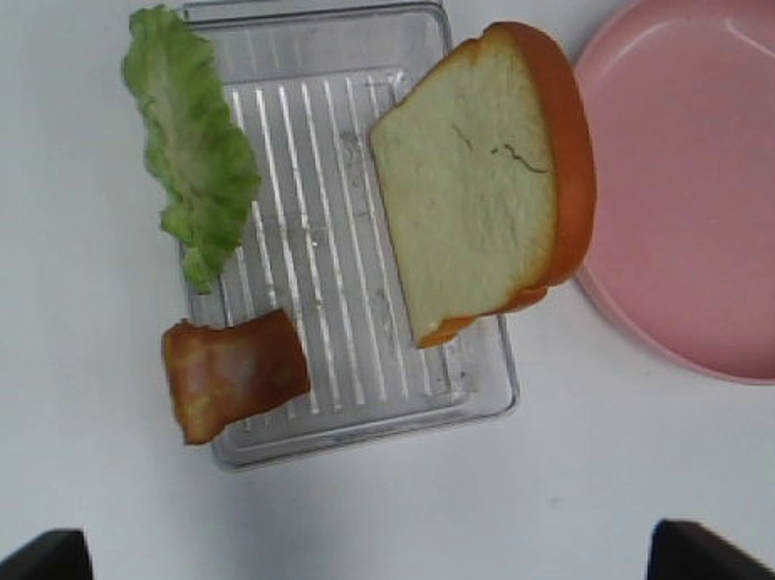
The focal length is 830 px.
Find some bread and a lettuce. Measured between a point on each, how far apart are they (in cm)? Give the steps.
Bread: pixel (483, 163), depth ≈ 31.4 cm
Lettuce: pixel (200, 158), depth ≈ 37.7 cm
Gap across the image ≈ 12.1 cm
Depth gap = 37.7 − 31.4 = 6.3 cm
Straight-line distance = √(gap across the image² + depth gap²) = √(12.1² + 6.3²) = 13.6 cm
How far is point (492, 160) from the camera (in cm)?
30.8
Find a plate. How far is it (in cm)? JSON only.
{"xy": [748, 255], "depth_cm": 43.6}
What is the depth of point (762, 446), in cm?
43.1
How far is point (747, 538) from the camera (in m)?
0.424
